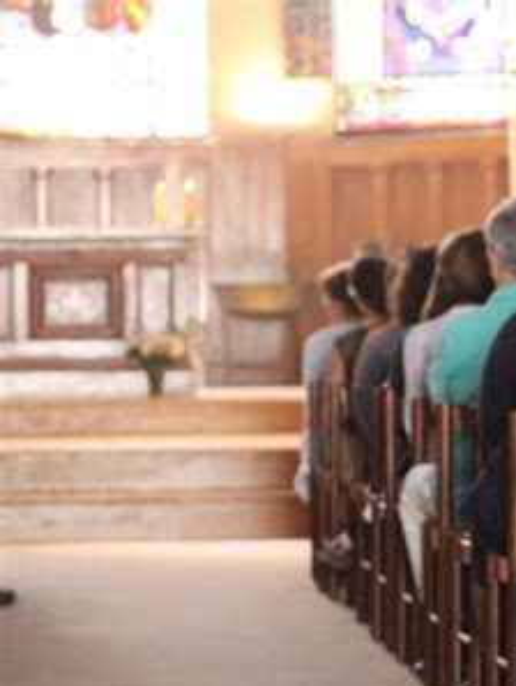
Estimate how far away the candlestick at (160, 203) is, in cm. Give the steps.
Endpoints: (161, 180), (160, 226)
Actual span: about 24.9 cm
Apparent span = sqrt((161 - 160)^2 + (226 - 180)^2) = 46 px
Focal length: about 3930 px
Distance = focal length * actual span / apparent span = 3930 * 24.9 / 46 = 2127.3 cm
